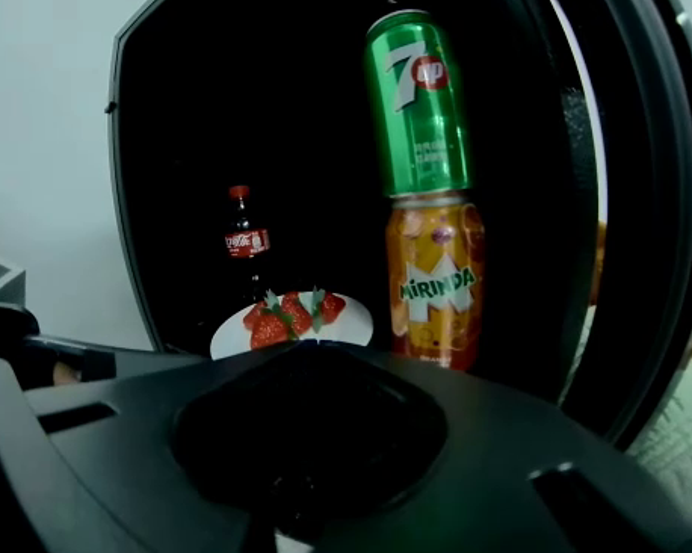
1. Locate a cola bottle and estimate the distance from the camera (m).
(240, 245), 0.250 m
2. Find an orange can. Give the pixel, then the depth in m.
(435, 281), 0.105 m
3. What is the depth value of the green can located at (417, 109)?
0.082 m
